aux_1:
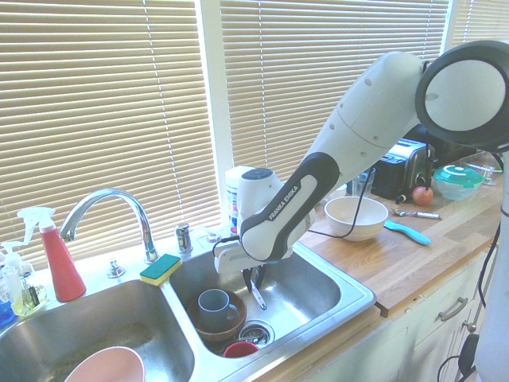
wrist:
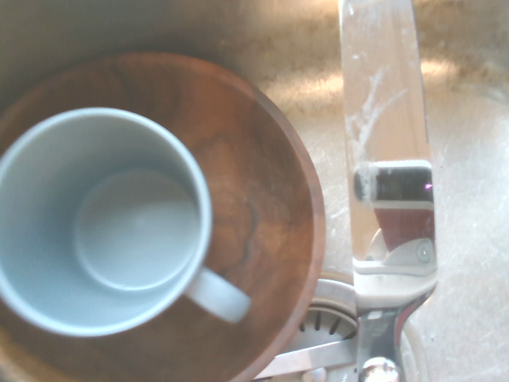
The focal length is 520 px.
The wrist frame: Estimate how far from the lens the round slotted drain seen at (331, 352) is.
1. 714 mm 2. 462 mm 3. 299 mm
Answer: 3
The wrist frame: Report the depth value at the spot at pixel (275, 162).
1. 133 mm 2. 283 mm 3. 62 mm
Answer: 2
